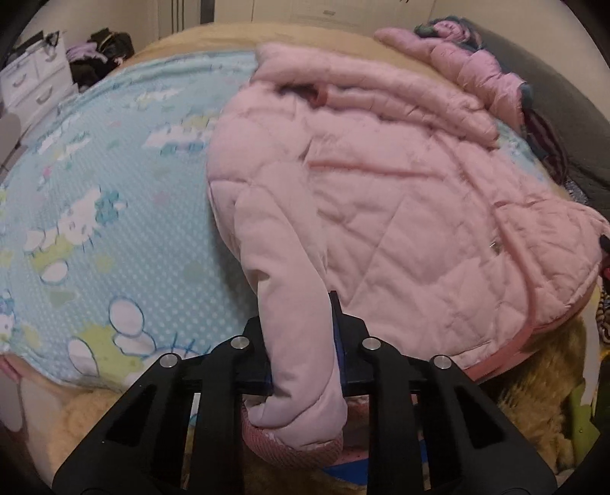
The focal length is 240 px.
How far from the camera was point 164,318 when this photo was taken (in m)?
0.125

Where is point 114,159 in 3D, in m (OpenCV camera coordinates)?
(-0.218, -0.096, 0.191)

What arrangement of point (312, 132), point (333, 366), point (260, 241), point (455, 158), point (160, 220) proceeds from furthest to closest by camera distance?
point (455, 158) > point (312, 132) > point (160, 220) > point (260, 241) > point (333, 366)

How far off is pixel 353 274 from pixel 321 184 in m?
0.069

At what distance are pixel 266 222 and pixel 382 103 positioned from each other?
275 millimetres

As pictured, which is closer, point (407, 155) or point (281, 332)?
point (281, 332)

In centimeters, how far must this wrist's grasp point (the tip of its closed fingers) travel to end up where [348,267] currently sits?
3.4

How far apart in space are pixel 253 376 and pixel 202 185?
0.552ft

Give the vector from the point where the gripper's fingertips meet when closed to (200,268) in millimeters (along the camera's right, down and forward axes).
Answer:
(-71, -18, 18)

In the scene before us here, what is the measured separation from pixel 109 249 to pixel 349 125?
26.5 centimetres

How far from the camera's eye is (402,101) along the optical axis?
270 mm

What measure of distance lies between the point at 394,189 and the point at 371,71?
0.226 m

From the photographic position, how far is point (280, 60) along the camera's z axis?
0.846ft

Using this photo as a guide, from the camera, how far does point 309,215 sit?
0.117 meters

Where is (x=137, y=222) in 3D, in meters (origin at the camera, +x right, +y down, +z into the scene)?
(-0.136, -0.017, 0.155)

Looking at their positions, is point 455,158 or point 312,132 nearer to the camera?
point 312,132

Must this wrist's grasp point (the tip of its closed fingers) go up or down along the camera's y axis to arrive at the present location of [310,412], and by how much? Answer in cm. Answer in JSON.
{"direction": "down", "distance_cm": 2.0}

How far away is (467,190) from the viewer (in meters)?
0.214

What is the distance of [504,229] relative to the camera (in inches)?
7.64

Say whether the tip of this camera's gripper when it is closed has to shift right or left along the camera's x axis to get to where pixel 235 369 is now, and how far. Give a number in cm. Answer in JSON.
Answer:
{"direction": "left", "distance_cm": 2.2}

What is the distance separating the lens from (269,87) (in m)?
0.260

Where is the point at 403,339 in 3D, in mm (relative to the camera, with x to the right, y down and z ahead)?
(58, 56, 120)

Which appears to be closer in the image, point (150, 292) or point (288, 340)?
point (288, 340)

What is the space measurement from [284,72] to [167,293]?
0.956 ft

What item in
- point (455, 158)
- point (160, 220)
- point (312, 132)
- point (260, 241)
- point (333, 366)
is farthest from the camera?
point (455, 158)

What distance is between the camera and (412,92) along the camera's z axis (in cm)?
26.3

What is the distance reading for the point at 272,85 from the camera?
0.262m
